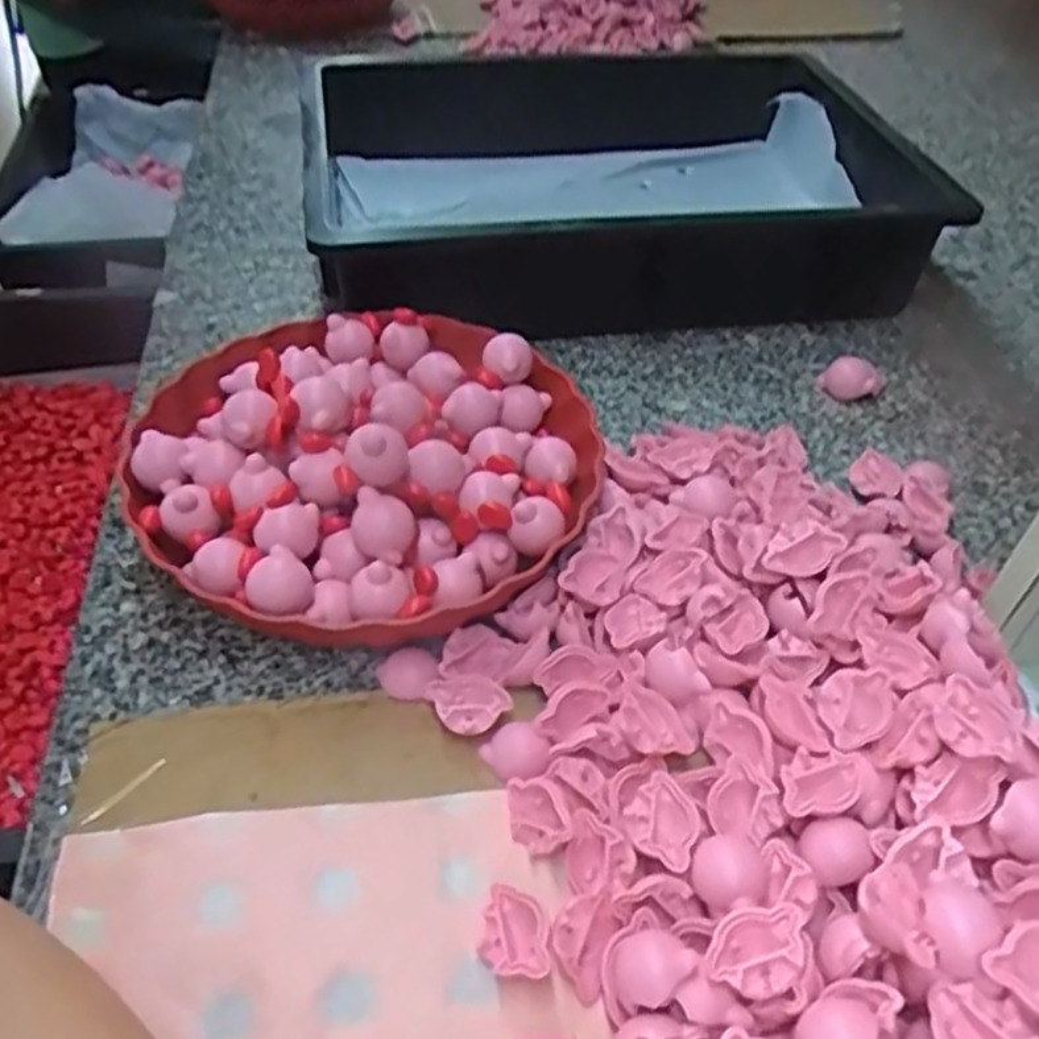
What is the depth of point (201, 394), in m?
0.45
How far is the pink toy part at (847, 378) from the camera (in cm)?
60.7
